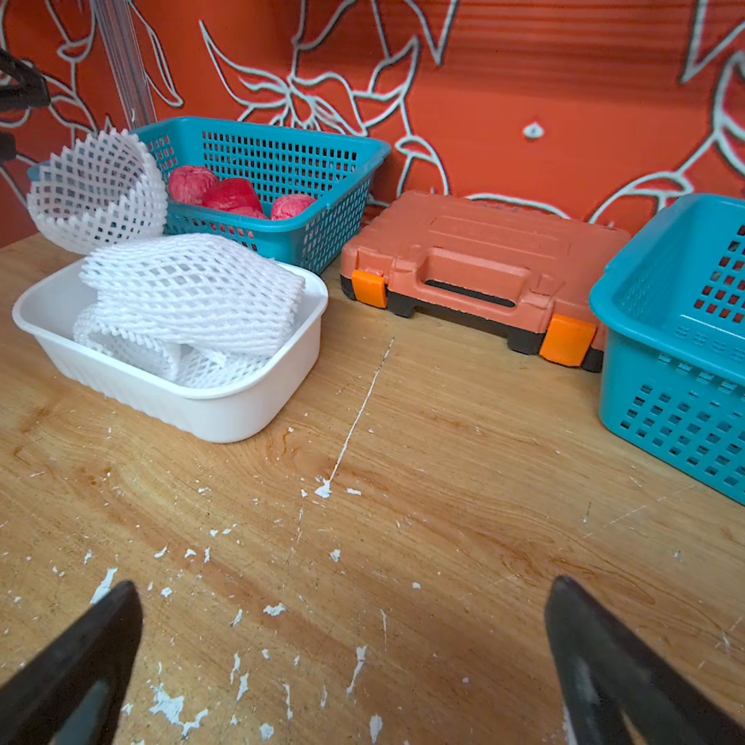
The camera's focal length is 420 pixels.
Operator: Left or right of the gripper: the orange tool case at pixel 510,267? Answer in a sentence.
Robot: Horizontally, the orange tool case at pixel 510,267 is offset from the gripper to the right.
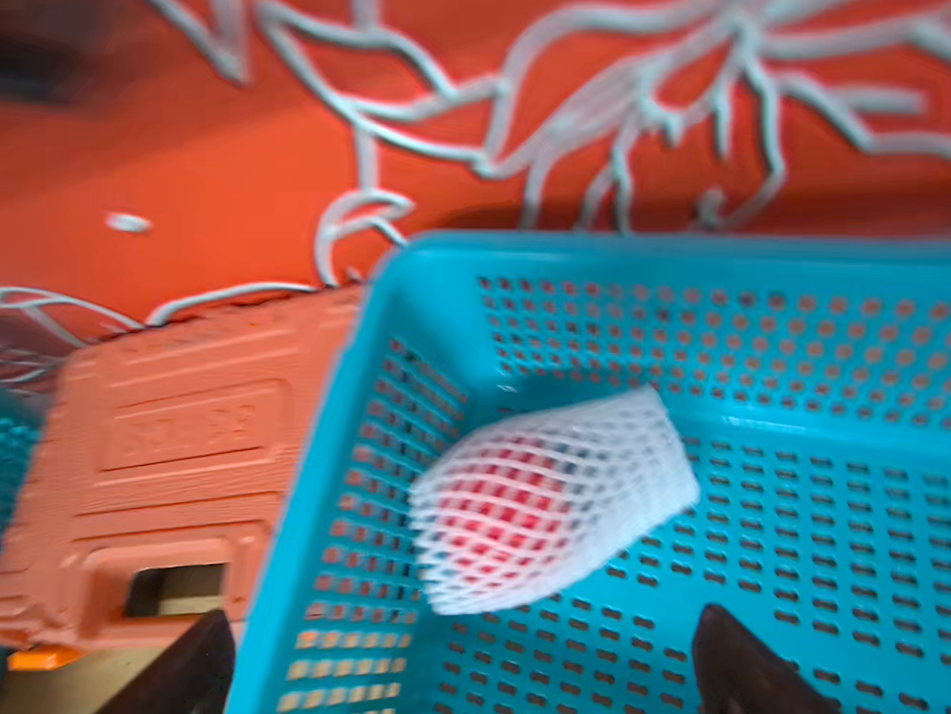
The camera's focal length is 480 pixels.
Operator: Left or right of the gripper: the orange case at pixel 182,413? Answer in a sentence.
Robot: Horizontally, the orange case at pixel 182,413 is offset from the gripper to the left.
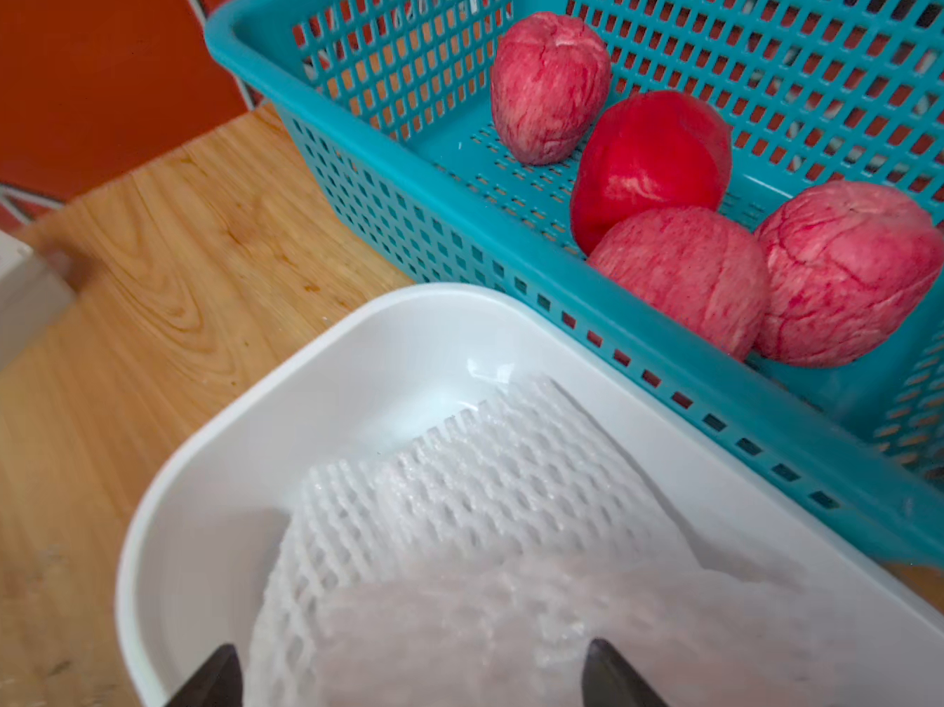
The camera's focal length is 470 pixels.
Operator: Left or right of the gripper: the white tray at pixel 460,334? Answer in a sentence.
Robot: Horizontally, the white tray at pixel 460,334 is offset from the gripper to the right.
